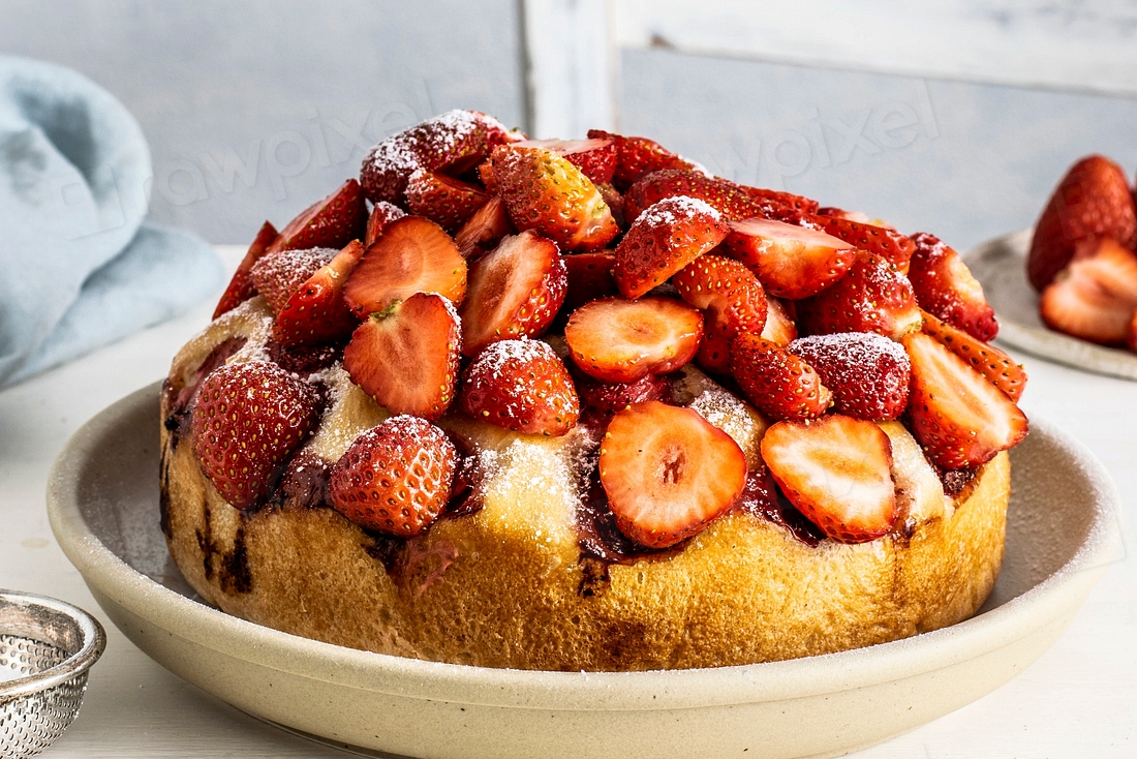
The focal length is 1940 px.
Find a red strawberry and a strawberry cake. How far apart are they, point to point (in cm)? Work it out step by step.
Red strawberry: at (668, 473), depth: about 46.3 cm
Strawberry cake: at (590, 418), depth: about 48.3 cm
Difference in the image plane: about 2.2 cm
Depth difference = 48.3 - 46.3 = 2.0 cm
Straight-line distance = sqrt(difference in the image plane^2 + depth difference^2) = sqrt(2.2^2 + 2.0^2) = 3.0 cm
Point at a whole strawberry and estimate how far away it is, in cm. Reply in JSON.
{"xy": [250, 427], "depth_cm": 48.6}
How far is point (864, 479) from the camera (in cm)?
47.8
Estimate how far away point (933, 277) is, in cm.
53.8
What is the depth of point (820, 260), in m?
0.50
